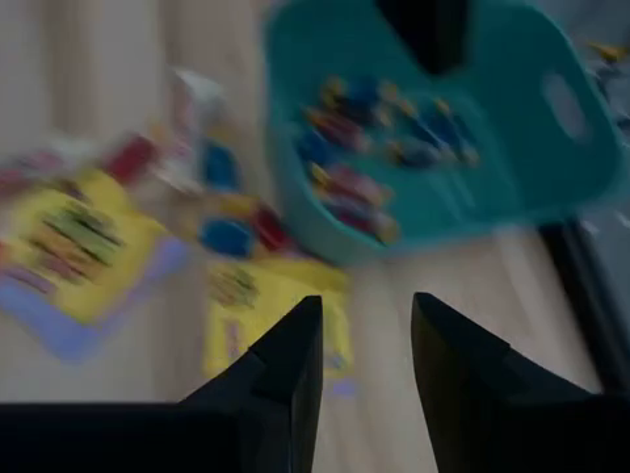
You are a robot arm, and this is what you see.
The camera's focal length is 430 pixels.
The yellow packet at (x=80, y=242) is approximately 6.9 centimeters in width.
Between the teal bin at (x=520, y=92) and the yellow packet at (x=80, y=242), the more distant from the lens is the teal bin.
